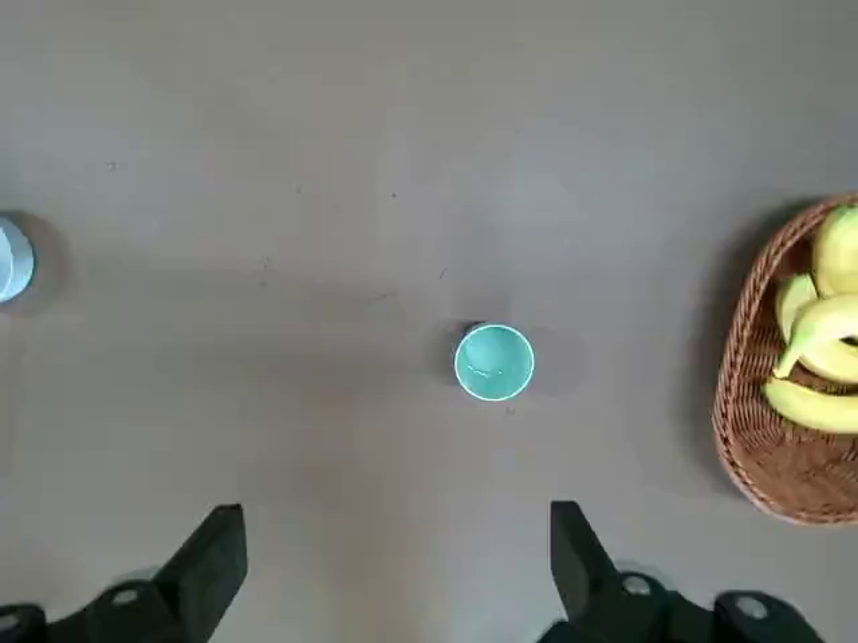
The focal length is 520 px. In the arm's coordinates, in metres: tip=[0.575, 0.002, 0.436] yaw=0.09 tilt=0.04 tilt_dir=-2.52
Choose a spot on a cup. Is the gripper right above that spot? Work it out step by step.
Cup: pixel (494, 362)
Spot straight below the gripper: (437, 320)
Offset right in the picture ≈ 0.061 m
Offset up in the picture ≈ -0.044 m
Picture right, in the arm's axes = (cos(yaw), sin(yaw)) = (cos(0.09), sin(0.09)) = (0.996, 0.090)
Picture up, in the arm's axes = (-sin(yaw), cos(yaw)) = (-0.090, 0.996)
Move = offset right · picture right + offset up · picture up = 0.061 · (0.996, 0.090) + (-0.044) · (-0.090, 0.996) = (0.065, -0.038) m
New position = tip + move = (0.575, 0.002) + (0.065, -0.038) = (0.640, -0.036) m
Distance to move = √(0.065² + (-0.038)²) = 0.075 m
Lined up (within 0.02 m)? 0.075 ≥ 0.02, so no
